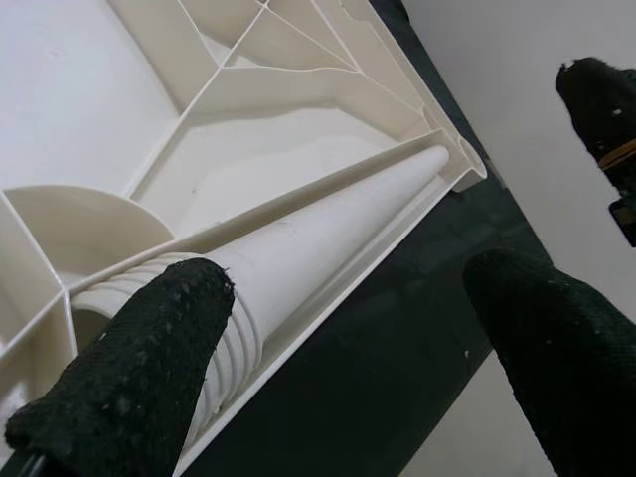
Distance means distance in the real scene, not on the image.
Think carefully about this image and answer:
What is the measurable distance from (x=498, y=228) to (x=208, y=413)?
19.45 inches

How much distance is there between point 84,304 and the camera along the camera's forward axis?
99mm

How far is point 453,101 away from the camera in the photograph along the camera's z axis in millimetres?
663

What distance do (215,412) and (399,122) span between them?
1.119 ft

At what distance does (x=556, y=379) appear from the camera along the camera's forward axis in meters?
0.068

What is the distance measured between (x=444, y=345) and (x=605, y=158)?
0.522ft

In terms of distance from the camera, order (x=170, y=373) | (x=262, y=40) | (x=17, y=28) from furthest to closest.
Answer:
(x=262, y=40), (x=17, y=28), (x=170, y=373)

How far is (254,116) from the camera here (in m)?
0.246

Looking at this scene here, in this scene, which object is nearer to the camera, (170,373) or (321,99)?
(170,373)

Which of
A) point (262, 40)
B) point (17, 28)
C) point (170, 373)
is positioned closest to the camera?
point (170, 373)

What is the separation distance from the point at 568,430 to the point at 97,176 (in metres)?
0.167

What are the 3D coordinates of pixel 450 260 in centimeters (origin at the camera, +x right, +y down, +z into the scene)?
(11.9, 2.2, 37.0)

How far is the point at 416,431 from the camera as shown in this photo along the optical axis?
23.7 centimetres

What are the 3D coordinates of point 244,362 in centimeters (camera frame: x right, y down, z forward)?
(-2.1, 3.4, 11.1)

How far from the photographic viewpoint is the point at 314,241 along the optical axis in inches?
6.34

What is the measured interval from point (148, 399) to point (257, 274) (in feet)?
0.223

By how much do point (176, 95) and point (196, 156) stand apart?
36 millimetres

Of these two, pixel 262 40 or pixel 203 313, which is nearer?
pixel 203 313

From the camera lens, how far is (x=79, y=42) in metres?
0.187

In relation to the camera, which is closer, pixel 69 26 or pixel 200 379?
pixel 200 379

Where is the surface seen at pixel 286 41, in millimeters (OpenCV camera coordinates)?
(-24, -137, 281)

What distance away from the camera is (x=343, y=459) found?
19.0 centimetres

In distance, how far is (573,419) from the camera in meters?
0.064
